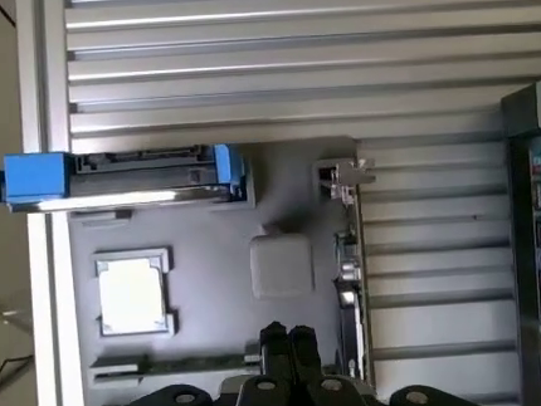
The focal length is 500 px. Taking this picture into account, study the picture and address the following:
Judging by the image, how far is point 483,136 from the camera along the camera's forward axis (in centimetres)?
37.2

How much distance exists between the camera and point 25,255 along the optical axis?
3.849 ft

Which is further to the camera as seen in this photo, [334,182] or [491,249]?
[491,249]

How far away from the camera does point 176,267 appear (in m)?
0.357

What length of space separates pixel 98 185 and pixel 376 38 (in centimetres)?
24.9

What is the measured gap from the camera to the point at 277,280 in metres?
0.223

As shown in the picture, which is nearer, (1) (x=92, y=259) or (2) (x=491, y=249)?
(1) (x=92, y=259)

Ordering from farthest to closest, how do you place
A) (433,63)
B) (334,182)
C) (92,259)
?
(433,63), (92,259), (334,182)

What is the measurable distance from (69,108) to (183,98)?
8.6 centimetres

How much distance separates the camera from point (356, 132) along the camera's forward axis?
36.9 cm

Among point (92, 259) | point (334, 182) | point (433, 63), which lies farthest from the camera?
point (433, 63)

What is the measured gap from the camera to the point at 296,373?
0.415ft

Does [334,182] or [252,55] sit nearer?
[334,182]

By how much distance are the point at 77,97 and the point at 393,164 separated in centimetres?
24.1

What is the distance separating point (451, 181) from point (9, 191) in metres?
0.296

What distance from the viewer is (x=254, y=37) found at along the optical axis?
1.211 ft

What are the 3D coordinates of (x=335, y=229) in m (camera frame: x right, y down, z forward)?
(0.046, 0.019, 0.360)

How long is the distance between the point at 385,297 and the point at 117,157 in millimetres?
238

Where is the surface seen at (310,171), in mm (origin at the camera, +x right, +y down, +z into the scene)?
(28, -23, 362)

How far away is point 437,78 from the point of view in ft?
1.218

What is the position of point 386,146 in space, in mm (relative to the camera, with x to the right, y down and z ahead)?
(86, -42, 371)

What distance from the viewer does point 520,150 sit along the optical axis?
1.170 feet

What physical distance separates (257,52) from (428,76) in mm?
128
